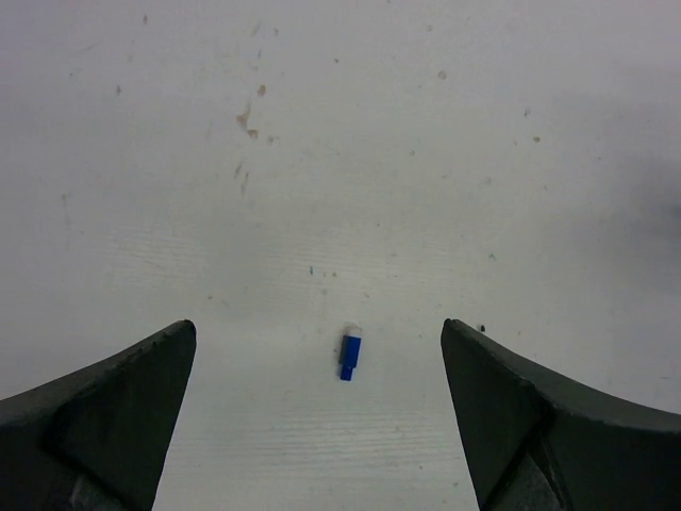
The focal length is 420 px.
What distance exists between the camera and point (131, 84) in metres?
0.311

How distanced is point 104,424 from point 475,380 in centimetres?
9.2

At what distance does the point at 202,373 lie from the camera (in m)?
0.295

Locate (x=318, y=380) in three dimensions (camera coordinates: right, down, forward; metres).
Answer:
(-0.021, 0.092, 0.313)

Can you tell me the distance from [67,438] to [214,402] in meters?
0.232

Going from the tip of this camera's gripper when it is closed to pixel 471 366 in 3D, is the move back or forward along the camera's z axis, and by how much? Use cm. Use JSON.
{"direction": "back", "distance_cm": 3.1}

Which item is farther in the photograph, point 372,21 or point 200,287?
point 372,21

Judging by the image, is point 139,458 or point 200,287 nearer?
point 139,458

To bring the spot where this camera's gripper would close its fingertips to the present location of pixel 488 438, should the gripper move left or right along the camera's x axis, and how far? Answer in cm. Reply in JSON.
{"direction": "right", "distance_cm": 4.4}

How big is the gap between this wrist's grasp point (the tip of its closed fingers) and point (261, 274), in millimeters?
176

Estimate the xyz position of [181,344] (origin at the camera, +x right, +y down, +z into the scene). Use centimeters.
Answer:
(-5.4, 2.8, 13.4)

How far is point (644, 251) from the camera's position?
39.8 centimetres

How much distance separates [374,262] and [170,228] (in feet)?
0.514

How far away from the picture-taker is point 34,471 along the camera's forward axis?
69mm

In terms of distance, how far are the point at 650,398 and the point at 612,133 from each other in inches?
10.06

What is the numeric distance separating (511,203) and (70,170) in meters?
0.354

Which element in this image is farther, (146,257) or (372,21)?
(372,21)

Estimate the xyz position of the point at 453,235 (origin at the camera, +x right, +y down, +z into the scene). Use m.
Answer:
(0.091, -0.020, 0.354)

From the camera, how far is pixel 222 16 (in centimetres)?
33.4

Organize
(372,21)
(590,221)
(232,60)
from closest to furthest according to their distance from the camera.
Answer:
(232,60) < (372,21) < (590,221)

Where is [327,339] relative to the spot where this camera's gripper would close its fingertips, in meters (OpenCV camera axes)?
(-0.007, 0.037, 0.171)

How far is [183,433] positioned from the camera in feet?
0.944

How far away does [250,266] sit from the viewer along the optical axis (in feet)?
1.027

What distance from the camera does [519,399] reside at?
0.087 m

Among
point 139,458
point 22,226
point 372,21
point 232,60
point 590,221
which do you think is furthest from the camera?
point 590,221

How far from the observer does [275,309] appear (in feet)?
1.026

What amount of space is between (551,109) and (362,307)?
268 millimetres
